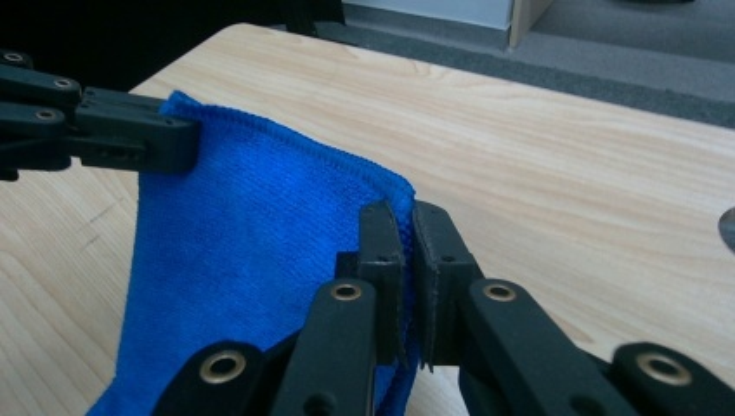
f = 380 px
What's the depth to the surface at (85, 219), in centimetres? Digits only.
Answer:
30.1
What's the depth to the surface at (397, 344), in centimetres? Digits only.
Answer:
7.6
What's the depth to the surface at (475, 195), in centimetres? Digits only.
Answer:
25.2
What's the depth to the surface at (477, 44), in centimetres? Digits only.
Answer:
139.4
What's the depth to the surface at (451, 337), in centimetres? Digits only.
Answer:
7.5
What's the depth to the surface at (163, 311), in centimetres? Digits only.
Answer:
16.7
